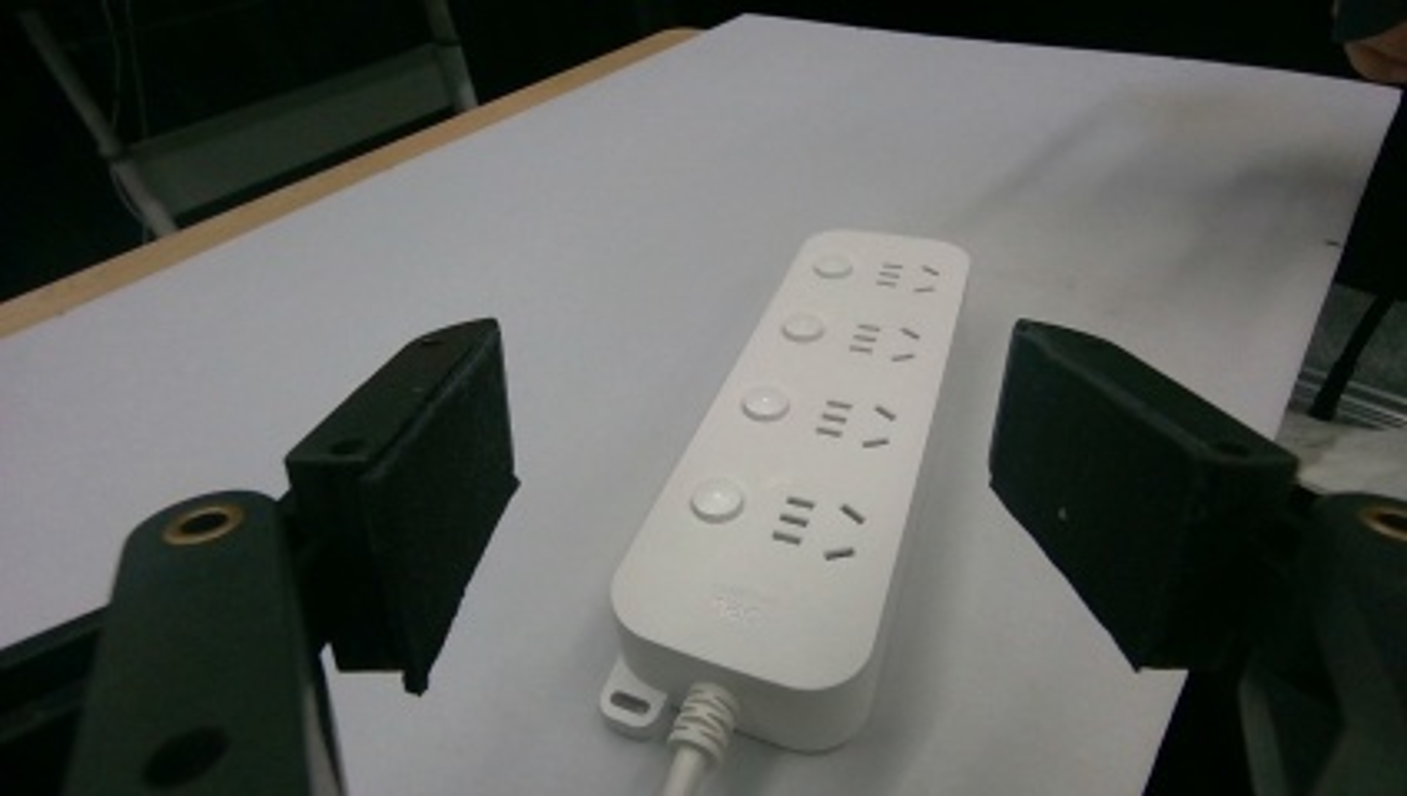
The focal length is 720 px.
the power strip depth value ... 0.21 m.
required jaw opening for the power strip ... 0.07 m.
